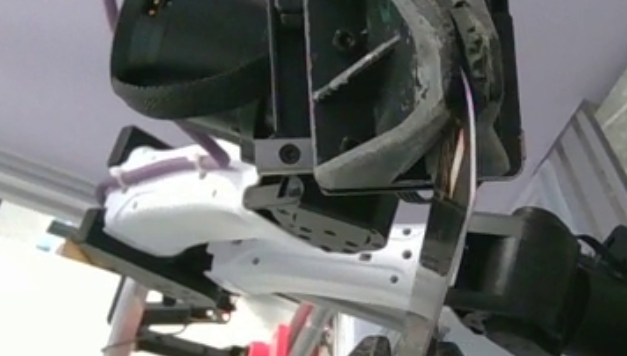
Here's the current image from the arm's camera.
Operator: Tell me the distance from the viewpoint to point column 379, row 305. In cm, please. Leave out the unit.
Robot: 52.6
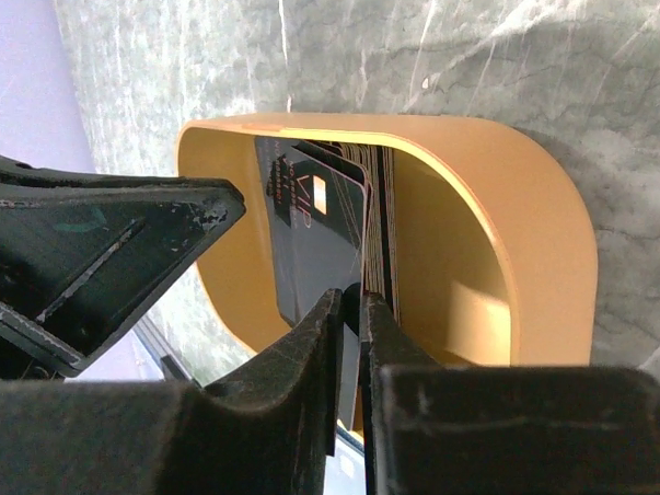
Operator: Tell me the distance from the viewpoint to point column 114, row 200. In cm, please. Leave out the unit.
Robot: 17.3
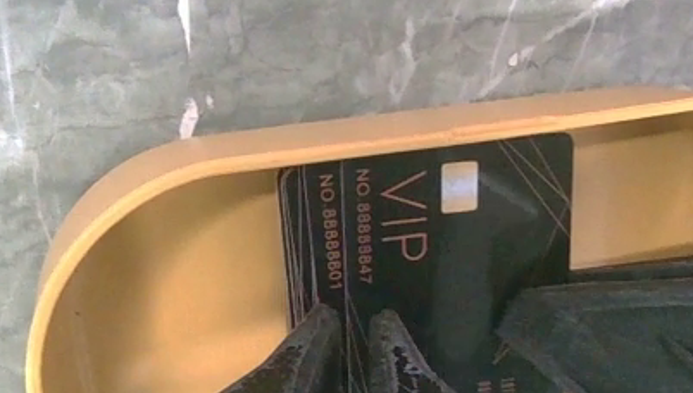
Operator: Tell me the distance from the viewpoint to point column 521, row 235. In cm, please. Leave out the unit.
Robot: 16.6
